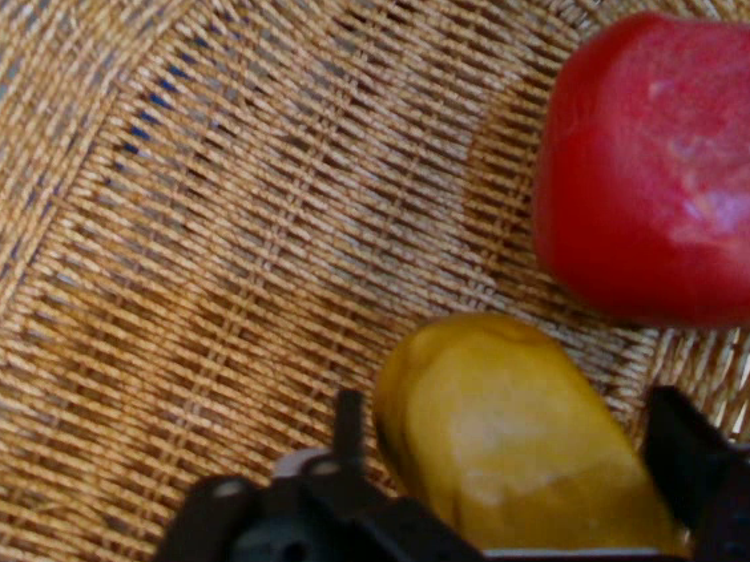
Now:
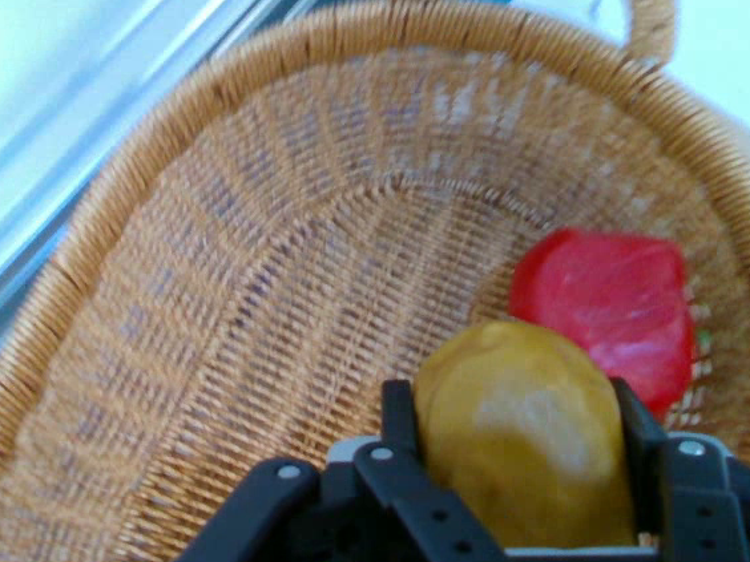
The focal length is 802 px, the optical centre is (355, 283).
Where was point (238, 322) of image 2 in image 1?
[127, 147]
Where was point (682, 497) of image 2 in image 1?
on the gripper
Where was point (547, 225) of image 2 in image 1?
[586, 24]
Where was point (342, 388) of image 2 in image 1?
[281, 251]
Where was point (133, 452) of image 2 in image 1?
out of view
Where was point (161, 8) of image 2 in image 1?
out of view
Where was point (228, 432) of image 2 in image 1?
[111, 310]
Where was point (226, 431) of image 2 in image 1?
[109, 308]
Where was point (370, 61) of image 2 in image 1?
out of view
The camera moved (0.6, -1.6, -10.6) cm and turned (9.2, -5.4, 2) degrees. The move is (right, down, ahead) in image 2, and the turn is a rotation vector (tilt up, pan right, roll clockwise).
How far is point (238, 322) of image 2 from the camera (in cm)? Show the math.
In image 1: (127, 147)
Lens distortion: small
Without the rotation = (127, 147) rotated by (-9.2, 5.4, -2) degrees = (207, 285)
Shift in y = 285 - 322 = -37 px
Pixels from centre = 285 - 283 = 2 px
Depth = (focal length × move down - pixels from centre × move ahead) / shift = (802 × (-1.6) - 2 × (-10.6)) / (-37) = (-1283.2 - (-21.2)) / (-37) = -1262 / (-37) = 34.1 cm
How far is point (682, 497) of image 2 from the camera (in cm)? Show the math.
In image 1: it moves with the camera, so can't triangulate
Depth ≈ 11.4 cm
